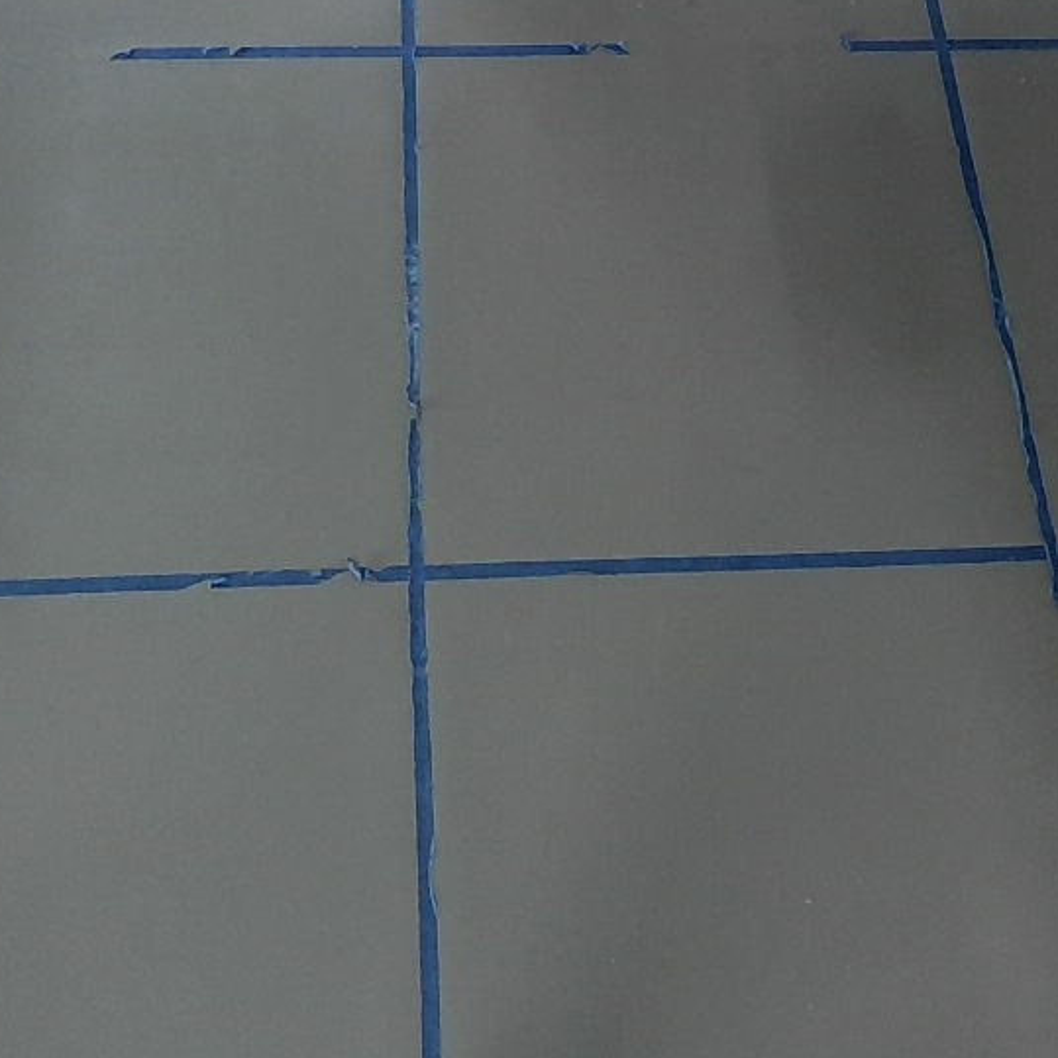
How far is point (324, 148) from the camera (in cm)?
96.2
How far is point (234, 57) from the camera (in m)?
0.987
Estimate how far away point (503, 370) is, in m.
0.889
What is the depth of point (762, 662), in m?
0.819
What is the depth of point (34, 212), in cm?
92.8
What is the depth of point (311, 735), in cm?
78.9
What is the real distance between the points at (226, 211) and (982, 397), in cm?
52.7
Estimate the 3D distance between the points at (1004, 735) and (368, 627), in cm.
38.7
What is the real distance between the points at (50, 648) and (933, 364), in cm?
59.5
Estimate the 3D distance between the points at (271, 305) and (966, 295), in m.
0.474
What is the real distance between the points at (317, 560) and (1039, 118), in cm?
62.0
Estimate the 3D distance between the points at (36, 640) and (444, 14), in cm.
53.3
